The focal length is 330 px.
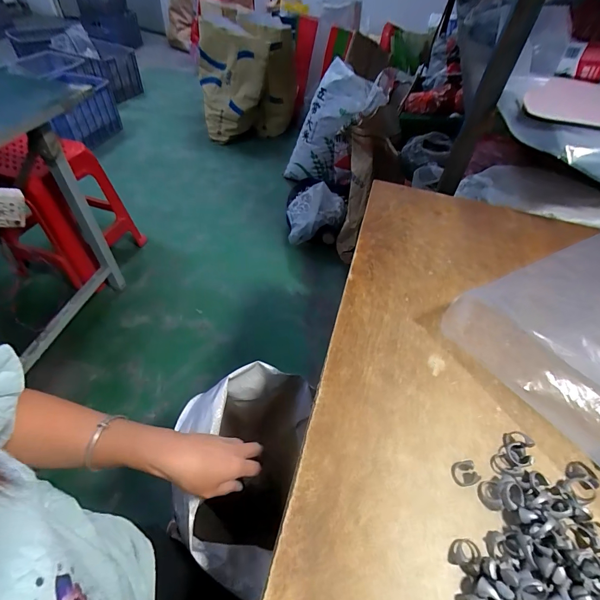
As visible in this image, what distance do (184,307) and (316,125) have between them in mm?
1087

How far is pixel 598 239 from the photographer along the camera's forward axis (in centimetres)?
58.1

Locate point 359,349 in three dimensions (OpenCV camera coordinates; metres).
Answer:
(0.077, 0.064, 0.427)

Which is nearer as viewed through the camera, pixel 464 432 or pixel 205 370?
pixel 464 432

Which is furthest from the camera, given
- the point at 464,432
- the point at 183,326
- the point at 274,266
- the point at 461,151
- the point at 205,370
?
the point at 274,266

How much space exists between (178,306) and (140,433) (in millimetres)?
1079

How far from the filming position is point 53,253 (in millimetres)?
1316

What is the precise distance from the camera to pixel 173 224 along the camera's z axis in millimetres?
1821

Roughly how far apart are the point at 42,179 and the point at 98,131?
133.0cm

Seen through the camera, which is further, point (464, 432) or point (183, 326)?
point (183, 326)

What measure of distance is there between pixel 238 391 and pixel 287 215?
115.1 centimetres

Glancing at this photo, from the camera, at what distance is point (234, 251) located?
1.637 m

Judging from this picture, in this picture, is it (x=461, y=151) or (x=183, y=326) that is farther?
(x=183, y=326)

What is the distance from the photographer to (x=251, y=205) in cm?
198.2

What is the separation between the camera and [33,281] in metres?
1.371

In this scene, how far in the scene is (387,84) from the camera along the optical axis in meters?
1.374

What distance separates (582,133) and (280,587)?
28.95 inches

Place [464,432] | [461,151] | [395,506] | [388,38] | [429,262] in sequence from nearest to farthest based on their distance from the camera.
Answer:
1. [395,506]
2. [464,432]
3. [429,262]
4. [461,151]
5. [388,38]

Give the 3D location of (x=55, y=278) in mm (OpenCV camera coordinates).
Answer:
(-1030, -90, 1379)

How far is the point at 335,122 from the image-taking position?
1559 millimetres

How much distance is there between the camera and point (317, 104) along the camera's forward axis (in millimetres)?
1542

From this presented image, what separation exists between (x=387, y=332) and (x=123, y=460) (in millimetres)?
342

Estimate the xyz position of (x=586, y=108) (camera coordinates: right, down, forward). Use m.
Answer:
(0.497, -0.332, 0.569)
